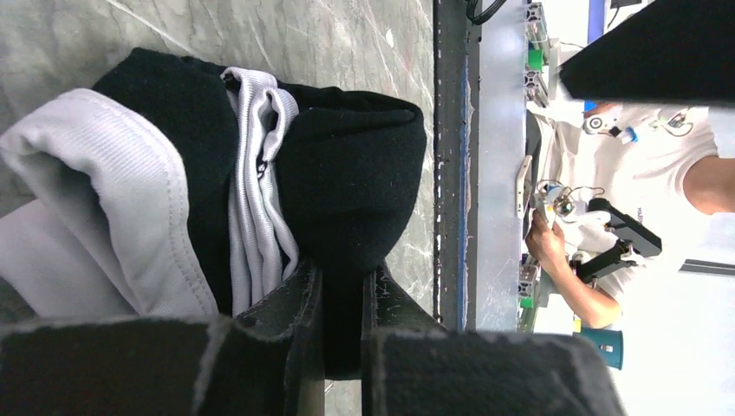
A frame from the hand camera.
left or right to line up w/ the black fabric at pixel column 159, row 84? left
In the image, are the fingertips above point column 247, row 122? no
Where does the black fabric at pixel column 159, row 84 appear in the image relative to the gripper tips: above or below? above
